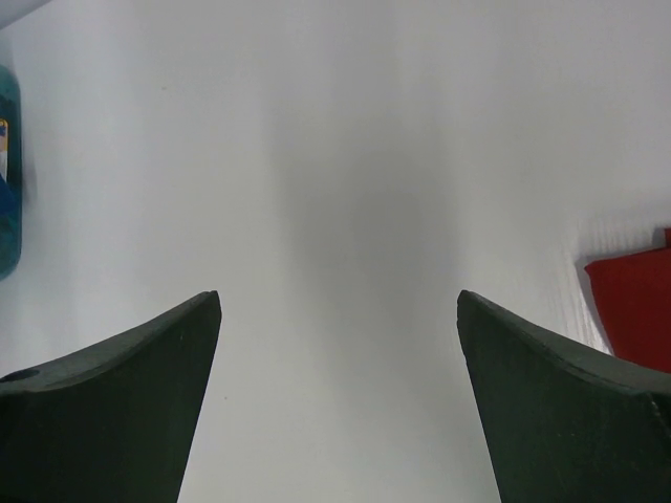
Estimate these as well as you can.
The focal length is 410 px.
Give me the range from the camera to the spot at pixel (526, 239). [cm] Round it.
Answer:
32
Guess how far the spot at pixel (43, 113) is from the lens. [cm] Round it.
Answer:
54
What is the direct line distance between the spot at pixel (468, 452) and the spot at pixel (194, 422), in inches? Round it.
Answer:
11
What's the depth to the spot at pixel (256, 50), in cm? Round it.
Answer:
42
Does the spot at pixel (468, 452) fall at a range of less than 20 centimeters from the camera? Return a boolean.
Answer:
false
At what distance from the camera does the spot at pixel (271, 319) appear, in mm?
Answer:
405
